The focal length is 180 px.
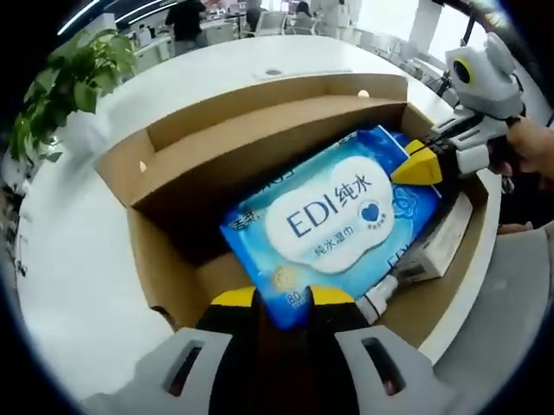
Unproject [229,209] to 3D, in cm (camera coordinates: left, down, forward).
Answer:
(4.2, 0.3, 13.8)

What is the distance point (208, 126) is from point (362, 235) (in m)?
0.221

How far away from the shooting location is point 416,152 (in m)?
0.124

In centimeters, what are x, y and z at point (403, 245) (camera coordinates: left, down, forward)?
(-9.9, 3.2, 12.4)

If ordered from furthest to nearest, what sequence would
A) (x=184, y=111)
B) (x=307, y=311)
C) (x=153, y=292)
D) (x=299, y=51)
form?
(x=299, y=51) → (x=184, y=111) → (x=307, y=311) → (x=153, y=292)

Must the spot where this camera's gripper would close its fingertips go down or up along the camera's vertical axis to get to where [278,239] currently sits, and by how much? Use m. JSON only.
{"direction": "up", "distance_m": 0.027}

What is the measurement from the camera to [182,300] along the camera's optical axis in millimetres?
87

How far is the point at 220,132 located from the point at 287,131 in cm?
7.8

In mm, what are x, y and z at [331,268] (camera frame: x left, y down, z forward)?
(-34, 44, 122)

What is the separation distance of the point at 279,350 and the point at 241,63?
598mm

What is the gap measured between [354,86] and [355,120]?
143 mm

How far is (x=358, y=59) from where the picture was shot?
49.4 cm

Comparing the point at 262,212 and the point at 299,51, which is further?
the point at 299,51

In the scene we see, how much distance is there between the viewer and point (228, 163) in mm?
110

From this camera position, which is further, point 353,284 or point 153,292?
point 353,284

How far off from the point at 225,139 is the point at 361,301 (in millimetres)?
161

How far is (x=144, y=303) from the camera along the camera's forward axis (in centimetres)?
12.8

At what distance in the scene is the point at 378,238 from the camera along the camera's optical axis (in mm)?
127

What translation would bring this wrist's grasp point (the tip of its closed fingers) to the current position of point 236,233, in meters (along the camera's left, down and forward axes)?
(0.032, -0.031, 0.007)

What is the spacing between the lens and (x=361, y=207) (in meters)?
0.133

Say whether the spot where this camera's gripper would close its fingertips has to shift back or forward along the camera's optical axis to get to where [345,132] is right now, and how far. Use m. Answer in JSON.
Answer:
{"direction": "forward", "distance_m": 0.025}

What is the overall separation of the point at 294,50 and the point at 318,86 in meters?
0.411

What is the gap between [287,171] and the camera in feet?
0.469

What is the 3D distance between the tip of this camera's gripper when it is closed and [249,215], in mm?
50

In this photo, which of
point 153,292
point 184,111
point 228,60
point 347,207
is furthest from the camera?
point 228,60

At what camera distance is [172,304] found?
74mm
